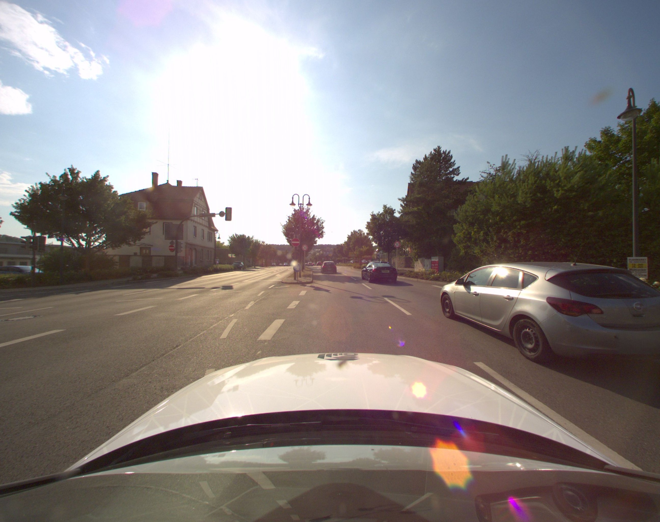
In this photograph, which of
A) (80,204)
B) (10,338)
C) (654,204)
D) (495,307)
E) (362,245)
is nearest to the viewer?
(495,307)

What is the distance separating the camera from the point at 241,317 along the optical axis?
261 inches

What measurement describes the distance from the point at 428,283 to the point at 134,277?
22177 mm

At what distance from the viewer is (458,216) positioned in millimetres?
17861

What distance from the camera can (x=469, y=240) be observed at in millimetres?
17346

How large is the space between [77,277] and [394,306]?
2388 centimetres

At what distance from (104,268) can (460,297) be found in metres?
29.4

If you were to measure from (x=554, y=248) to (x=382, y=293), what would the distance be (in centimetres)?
884

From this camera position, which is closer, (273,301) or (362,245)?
(273,301)

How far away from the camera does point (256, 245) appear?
61.8 metres

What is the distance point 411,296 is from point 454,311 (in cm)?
391

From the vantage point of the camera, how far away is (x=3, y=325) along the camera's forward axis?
6.17 metres

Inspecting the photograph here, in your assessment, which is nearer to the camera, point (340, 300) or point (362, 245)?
point (340, 300)

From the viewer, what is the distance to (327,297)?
10021 mm

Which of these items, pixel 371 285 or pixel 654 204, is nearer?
pixel 654 204

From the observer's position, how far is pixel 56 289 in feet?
51.4

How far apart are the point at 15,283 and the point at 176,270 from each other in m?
11.9

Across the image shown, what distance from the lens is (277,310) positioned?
7506 millimetres

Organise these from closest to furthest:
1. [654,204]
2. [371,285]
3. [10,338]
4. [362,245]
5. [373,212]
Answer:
[10,338]
[654,204]
[371,285]
[373,212]
[362,245]

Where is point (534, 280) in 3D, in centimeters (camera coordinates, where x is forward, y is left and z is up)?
(378, -306, -32)

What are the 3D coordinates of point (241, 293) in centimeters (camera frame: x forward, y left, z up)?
(1177, 446, -158)

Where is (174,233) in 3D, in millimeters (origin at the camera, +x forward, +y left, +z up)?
(25016, 16190, 2609)

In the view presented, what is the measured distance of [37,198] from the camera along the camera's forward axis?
60.2 feet
